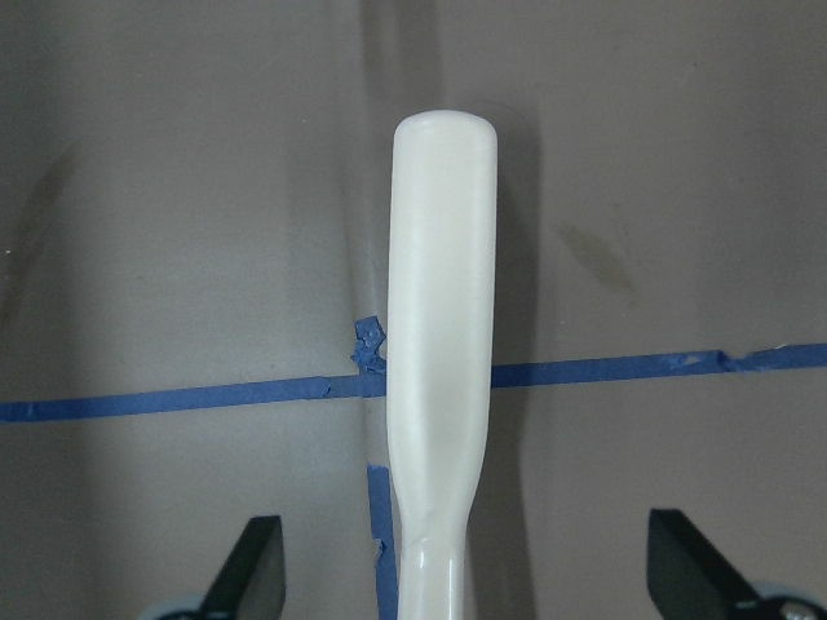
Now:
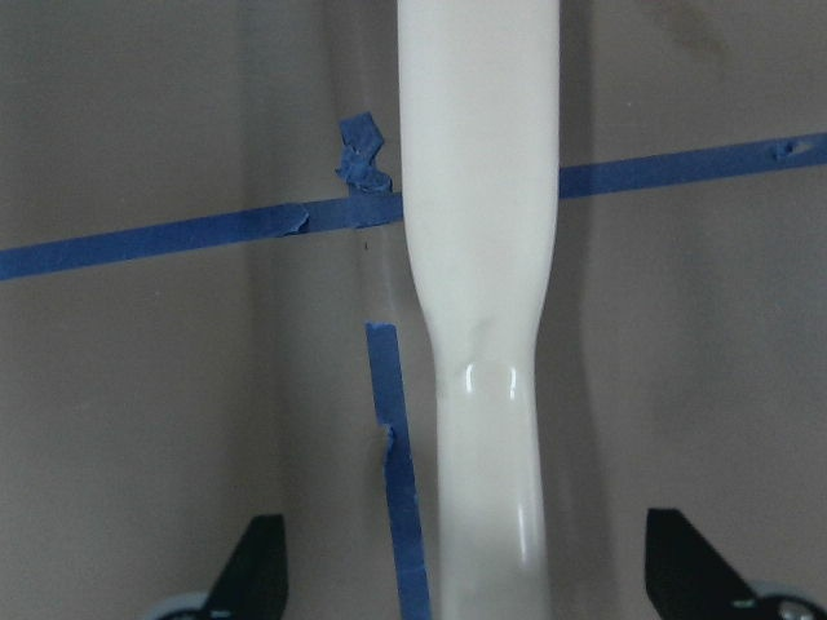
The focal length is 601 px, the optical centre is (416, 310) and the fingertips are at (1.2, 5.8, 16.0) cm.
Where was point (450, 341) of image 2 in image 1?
[410, 520]
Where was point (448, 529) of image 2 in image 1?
out of view
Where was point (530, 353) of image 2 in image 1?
[463, 532]
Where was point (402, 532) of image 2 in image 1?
[386, 617]
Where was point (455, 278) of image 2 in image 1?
[418, 474]
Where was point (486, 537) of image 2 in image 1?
out of view
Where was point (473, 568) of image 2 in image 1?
out of view
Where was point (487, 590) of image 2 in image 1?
out of view
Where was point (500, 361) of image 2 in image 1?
[441, 540]
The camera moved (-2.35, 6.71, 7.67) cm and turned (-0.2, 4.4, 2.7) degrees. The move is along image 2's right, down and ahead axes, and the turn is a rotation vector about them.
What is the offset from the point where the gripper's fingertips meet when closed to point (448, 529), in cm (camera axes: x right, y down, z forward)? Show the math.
In image 1: out of view, so can't triangulate
Depth by eye ≈ 15.2 cm
Right of the camera = (x − centre x) × depth / focal length = (448 − 416) × 15.2 / 601 = 0.8 cm
Down from the camera = (y − centre y) × depth / focal length = (529 − 310) × 15.2 / 601 = 5.5 cm
From the fingertips = (right, down, depth) − fingertips = (0.8, 5.5, 15.2) − (1.2, 5.8, 16.0) = (-0.4, -0.3, -0.8) cm
Between the fingers? yes
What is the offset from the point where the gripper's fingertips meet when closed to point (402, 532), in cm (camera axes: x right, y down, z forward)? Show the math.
In image 1: (386, 617)
Lens distortion: small
Corrected for the turn = (386, 617) rotated by (0.2, -4.4, -2.7) degrees = (354, 618)
Parallax in y = 618 − 532 = 86 px
Pixels from centre = 618 − 310 = 308 px
Depth = (focal length × move down − pixels from centre × move ahead) / parallax = (601 × 6.71 − 308 × 7.67) / 86 = (4032.71 − 2362.36) / 86 = 1670.35 / 86 = 19.4 cm
Right of the camera = (x − centre x) × depth / focal length = (402 − 416) × 19.4 / 601 = -0.5 cm
Down from the camera = (y − centre y) × depth / focal length = (532 − 310) × 19.4 / 601 = 7.2 cm
From the fingertips = (right, down, depth) − fingertips = (-0.5, 7.2, 19.4) − (1.2, 5.8, 16.0) = (-1.7, 1.4, 3.4) cm
Between the fingers? no
